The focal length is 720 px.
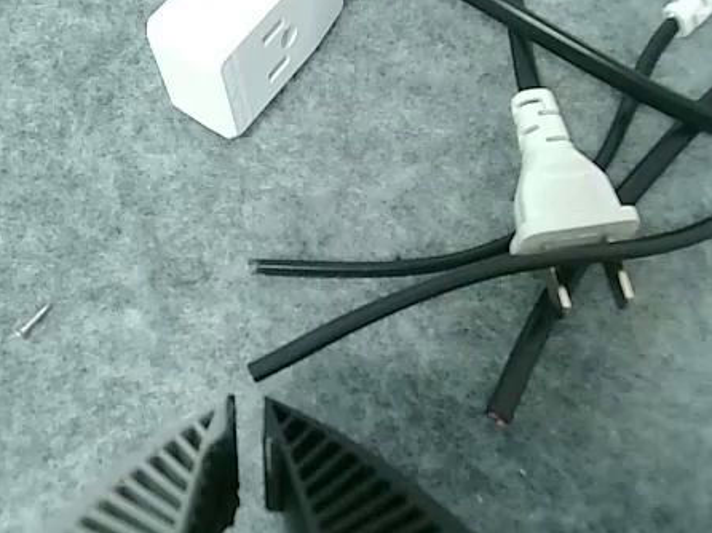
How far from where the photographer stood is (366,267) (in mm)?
138

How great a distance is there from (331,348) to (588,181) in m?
0.055

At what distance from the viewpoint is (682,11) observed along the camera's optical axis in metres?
0.148

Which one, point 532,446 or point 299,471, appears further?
point 532,446

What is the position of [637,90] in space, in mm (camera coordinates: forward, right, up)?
(148, 55, 34)

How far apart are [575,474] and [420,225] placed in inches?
2.11

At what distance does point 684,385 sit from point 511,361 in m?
0.033

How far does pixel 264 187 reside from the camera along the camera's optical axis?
0.144 m

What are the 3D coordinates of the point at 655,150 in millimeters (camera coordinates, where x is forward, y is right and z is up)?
(147, 58, 22)

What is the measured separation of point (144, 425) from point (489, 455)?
2.43 inches

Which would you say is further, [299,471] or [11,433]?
[11,433]

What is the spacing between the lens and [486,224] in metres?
0.145

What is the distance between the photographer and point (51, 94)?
0.487 feet

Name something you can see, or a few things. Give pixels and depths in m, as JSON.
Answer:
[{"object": "plug", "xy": [570, 198], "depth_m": 0.133}, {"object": "socket", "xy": [254, 16], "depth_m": 0.128}]

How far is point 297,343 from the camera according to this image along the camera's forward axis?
132 millimetres

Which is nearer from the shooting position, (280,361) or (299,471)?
(299,471)

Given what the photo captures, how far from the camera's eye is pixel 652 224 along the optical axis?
0.148m

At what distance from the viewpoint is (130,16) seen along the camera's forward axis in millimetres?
154
